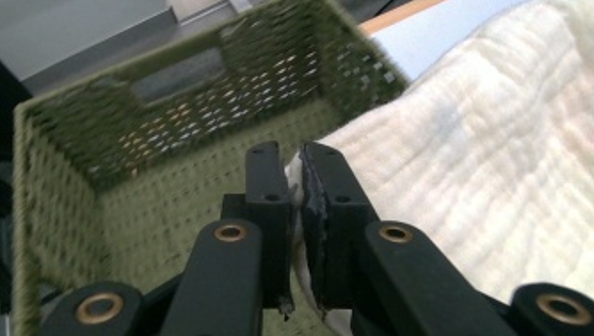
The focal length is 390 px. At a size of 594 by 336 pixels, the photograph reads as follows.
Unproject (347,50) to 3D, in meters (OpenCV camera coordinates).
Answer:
(0.038, -0.090, 0.305)

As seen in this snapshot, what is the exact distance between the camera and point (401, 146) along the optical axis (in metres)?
0.126

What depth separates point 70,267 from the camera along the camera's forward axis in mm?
259

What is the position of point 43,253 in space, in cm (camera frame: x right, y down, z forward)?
(-16.4, 5.5, 23.4)

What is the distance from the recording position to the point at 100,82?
29.8cm

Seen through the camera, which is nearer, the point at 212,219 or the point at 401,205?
the point at 401,205

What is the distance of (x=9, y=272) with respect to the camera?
0.984 metres

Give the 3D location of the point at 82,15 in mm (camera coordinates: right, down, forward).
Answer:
(-802, -573, 1400)

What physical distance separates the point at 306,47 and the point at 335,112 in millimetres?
69

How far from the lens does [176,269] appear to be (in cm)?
31.5

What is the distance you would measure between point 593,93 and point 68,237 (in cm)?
31.6

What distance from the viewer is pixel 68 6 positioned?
1353 mm

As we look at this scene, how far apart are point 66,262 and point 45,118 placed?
12.3cm

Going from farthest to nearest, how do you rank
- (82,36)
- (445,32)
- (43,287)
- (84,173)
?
(82,36) > (445,32) > (84,173) > (43,287)

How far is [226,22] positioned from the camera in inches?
12.30

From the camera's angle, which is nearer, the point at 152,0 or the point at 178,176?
the point at 178,176

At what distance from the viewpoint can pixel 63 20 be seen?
1373mm

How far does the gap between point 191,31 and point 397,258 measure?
5.580ft

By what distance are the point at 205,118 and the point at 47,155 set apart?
0.143m

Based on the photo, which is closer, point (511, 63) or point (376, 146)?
point (376, 146)

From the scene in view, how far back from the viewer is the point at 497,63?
0.151 m

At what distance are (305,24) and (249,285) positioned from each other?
31.6cm

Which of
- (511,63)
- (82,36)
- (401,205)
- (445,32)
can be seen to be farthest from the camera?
(82,36)
